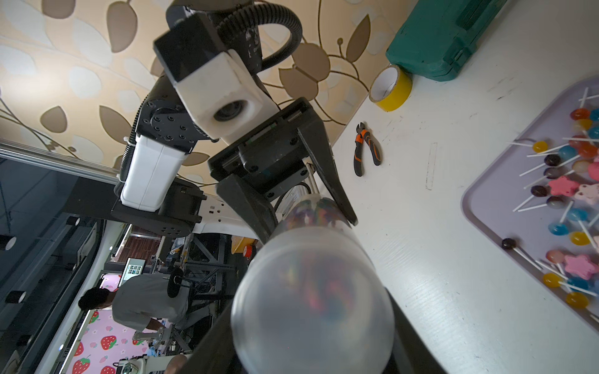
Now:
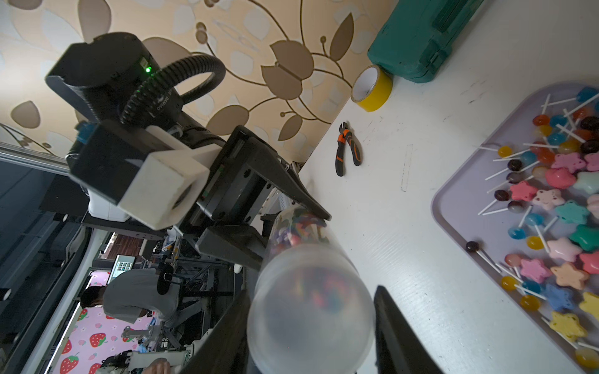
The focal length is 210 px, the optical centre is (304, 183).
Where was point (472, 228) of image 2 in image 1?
[507, 225]
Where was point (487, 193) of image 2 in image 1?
[523, 189]
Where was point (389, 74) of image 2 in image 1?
[409, 73]
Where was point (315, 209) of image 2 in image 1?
moved
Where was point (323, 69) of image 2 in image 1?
[340, 70]
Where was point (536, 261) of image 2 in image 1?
[582, 257]
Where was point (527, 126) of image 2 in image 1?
[564, 120]
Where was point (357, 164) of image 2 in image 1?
[377, 163]
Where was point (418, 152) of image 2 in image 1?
[444, 150]
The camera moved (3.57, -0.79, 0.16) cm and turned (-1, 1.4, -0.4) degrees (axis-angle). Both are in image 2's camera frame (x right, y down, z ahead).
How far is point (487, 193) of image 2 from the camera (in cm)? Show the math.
Match in image 1: (523, 189)
Lens distortion: small
Without the rotation = (523, 189) rotated by (1, -1.4, 0.4) degrees = (512, 187)
Disparity in x = 512 − 487 = 25 px
Pixels from centre = 512 − 304 = 208 px
Depth = (focal length × move right − pixels from centre × move ahead) / disparity = (210 × 3.57 − 208 × 0.16) / 25 = (749.7 − 33.28) / 25 = 716.42 / 25 = 28.7 cm
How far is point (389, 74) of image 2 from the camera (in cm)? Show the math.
Match in image 1: (409, 73)
Lens distortion: small, but non-square pixels can throw off triangulation
Depth ≈ 48.9 cm
